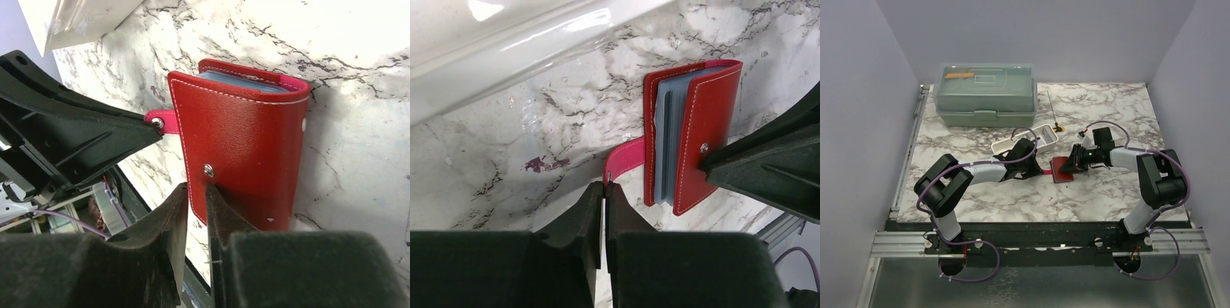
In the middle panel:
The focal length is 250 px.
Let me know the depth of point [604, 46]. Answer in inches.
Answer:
I'd estimate 5.2 in.
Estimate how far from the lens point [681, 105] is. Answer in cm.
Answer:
Roughly 15.8 cm.
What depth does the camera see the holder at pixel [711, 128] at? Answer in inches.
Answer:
6.7 in or so.
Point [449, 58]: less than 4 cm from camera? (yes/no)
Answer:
no
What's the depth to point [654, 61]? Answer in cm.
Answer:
That's 15.6 cm.
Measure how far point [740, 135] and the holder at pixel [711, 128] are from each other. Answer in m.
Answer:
roughly 0.111 m
